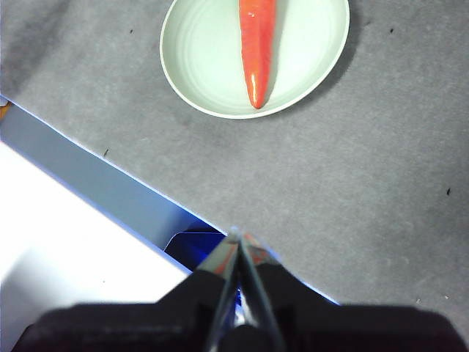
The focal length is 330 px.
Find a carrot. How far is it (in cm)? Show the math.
Pixel: (256, 44)
Endpoints: (241, 54), (271, 54)
Size in pixels = 271 - 241 = 30 px
True size ≈ 3.1 cm
Distance from the camera = focal length * true size / size in pixels = 330 * 3.1 / 30 = 34.1 cm
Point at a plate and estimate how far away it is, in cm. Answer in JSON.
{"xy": [206, 66], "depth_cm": 36.9}
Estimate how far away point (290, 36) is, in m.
0.35
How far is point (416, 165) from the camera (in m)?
0.29
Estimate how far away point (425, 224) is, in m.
0.28
